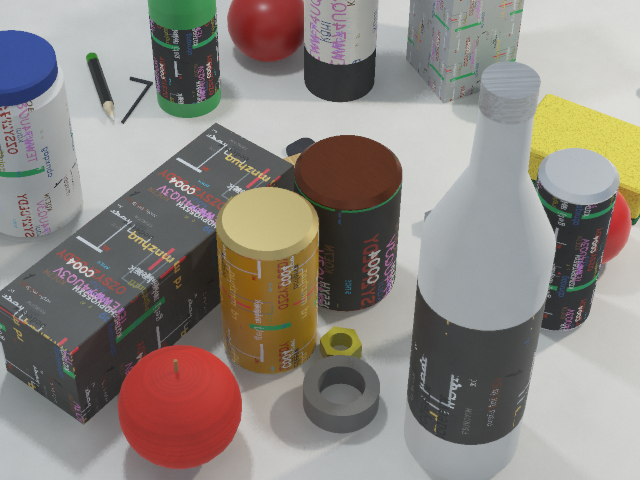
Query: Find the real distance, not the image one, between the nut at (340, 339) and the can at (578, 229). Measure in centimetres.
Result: About 18.4 cm, straight-line.
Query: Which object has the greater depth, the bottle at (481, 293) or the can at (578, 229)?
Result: The can is further away.
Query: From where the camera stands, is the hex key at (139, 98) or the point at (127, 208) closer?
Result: That would be the point at (127, 208).
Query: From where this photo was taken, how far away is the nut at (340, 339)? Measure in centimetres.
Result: Close to 95.6 cm.
